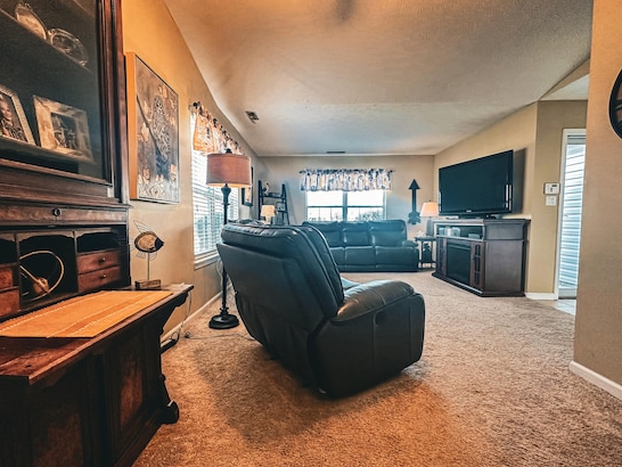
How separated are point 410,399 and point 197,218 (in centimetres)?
252

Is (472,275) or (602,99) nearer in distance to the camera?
(602,99)

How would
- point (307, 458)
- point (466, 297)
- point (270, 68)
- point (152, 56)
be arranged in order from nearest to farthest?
point (307, 458) < point (152, 56) < point (270, 68) < point (466, 297)

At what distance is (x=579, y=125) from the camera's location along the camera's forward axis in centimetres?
357

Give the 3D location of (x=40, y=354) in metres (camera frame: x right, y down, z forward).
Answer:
(-0.58, 0.26, 0.63)

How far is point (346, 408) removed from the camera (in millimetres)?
1479

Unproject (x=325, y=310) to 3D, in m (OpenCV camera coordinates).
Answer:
(0.07, 0.37, 1.44)

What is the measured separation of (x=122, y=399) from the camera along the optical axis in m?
1.08

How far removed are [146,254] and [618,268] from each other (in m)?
2.70

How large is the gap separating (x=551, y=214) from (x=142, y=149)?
427 cm

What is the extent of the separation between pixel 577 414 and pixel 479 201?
11.0 feet

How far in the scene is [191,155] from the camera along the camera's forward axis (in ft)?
9.42

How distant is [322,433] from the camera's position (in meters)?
1.29

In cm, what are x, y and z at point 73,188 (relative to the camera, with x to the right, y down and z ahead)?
(-85, -16, 106)

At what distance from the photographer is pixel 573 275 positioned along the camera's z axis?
3.68 m

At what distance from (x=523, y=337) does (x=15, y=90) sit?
326cm

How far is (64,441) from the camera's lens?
2.67ft

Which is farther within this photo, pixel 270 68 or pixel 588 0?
pixel 270 68

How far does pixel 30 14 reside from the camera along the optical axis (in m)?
0.97

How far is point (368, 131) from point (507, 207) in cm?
228

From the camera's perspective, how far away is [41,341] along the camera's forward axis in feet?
2.31

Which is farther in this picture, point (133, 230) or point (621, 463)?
point (133, 230)

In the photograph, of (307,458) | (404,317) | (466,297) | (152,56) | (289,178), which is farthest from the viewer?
(289,178)
